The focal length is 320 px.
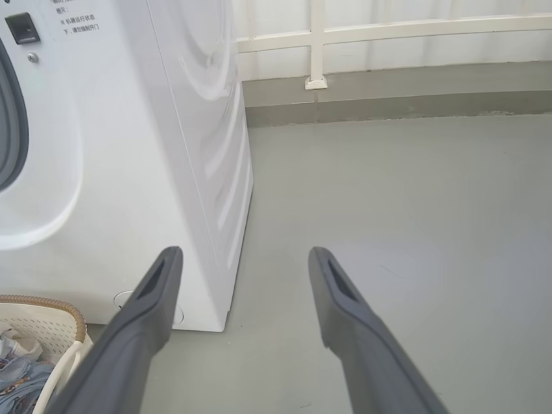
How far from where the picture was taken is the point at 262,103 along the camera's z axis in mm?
989

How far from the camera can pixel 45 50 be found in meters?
0.235

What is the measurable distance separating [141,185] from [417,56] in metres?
1.077

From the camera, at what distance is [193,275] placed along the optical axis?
39.2 cm

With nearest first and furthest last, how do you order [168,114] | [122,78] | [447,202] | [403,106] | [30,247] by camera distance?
[122,78]
[168,114]
[30,247]
[447,202]
[403,106]

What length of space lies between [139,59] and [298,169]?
626 millimetres

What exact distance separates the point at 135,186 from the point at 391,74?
1.018 metres

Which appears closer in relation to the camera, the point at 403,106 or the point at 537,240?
the point at 537,240

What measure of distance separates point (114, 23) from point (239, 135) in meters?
0.403

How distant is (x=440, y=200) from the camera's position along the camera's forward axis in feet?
2.345

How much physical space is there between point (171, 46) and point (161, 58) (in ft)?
0.090

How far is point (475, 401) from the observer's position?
0.425m

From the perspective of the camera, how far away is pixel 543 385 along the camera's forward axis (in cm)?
43.5

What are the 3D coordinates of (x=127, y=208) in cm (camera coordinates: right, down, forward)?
(-15.7, 0.2, 32.2)

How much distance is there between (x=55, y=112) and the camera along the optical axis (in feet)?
0.888

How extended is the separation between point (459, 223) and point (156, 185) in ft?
1.956

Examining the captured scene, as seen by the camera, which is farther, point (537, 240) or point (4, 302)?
point (537, 240)

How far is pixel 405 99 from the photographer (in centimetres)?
95.7

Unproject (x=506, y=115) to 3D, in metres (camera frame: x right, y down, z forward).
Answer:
(0.637, -0.254, 0.954)

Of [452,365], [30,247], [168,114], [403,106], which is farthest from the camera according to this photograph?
[403,106]

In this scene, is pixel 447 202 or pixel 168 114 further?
pixel 447 202

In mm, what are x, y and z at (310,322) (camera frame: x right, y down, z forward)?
(53, 183, 519)

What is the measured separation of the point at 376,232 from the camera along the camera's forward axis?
66.0 cm
